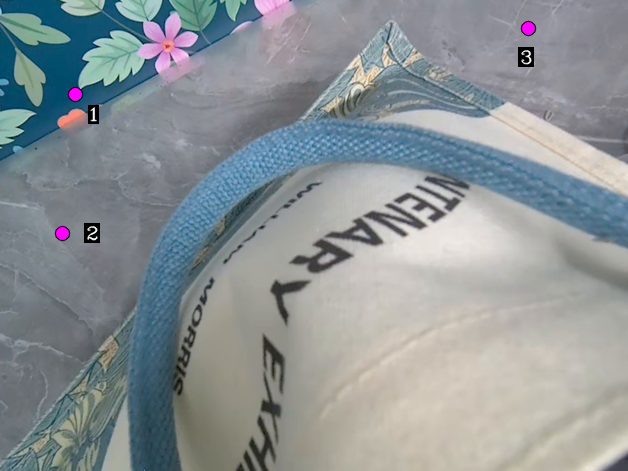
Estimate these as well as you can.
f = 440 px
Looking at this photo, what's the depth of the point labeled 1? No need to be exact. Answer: 45 cm
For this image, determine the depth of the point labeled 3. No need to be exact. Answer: 41 cm
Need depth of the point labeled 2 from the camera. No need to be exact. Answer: 41 cm
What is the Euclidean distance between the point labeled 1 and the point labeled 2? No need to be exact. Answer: 14 cm
